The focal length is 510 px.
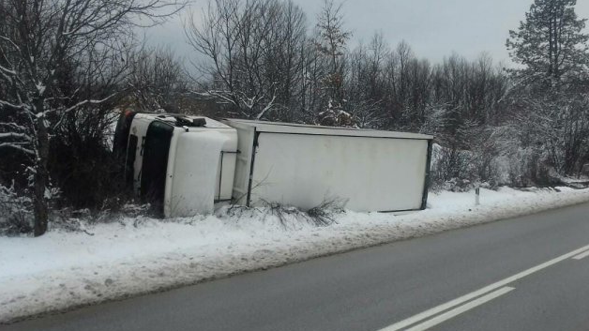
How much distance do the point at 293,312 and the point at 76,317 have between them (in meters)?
2.18

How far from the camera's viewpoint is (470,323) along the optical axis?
16.8 feet

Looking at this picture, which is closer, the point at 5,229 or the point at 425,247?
the point at 5,229

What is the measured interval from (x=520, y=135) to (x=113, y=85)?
30.4 metres

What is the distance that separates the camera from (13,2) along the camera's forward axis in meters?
7.43

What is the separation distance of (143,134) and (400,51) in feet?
163

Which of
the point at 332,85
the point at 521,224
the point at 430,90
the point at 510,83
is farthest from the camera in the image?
the point at 430,90

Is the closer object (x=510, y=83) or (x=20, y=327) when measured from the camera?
(x=20, y=327)

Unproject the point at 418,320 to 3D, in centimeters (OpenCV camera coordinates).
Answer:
(130, 162, 522)

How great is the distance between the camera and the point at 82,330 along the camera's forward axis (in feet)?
15.8

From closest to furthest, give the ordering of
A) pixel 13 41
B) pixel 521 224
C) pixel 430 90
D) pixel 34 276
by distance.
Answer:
pixel 34 276 < pixel 13 41 < pixel 521 224 < pixel 430 90

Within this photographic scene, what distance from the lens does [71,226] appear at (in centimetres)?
787

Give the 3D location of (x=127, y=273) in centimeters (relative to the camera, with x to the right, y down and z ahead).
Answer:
(-209, 135, 646)

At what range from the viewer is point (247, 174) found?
10187mm

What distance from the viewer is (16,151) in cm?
824

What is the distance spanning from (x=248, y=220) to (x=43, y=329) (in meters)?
5.05

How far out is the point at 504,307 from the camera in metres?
5.66

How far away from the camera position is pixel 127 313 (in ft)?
17.4

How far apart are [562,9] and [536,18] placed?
6.64 feet

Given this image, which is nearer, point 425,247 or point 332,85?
point 425,247

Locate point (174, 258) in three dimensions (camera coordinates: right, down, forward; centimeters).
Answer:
(-169, 131, 725)

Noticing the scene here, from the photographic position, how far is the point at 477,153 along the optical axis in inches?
813

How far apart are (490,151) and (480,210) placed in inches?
336
